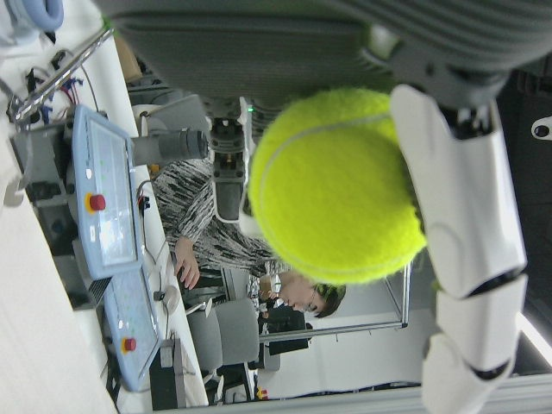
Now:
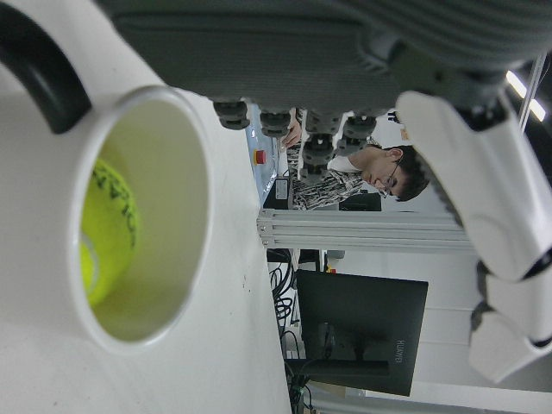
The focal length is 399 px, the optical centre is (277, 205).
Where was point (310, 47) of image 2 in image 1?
on the gripper
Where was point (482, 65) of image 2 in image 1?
on the gripper
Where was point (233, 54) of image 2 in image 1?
on the gripper
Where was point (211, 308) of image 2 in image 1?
out of view
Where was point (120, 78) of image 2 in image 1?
out of view
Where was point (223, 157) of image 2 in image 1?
[65, 389]
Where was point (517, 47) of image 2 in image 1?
on the gripper
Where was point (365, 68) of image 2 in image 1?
on the gripper
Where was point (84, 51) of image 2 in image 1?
out of view
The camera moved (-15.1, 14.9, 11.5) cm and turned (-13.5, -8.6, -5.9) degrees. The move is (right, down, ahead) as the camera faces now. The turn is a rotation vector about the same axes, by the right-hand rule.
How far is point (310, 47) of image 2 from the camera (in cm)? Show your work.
Match in image 1: it moves with the camera, so can't triangulate
Depth by eye ~ 9.3 cm
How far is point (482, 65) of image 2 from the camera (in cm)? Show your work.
Match in image 1: it moves with the camera, so can't triangulate
Depth by eye ~ 7.6 cm
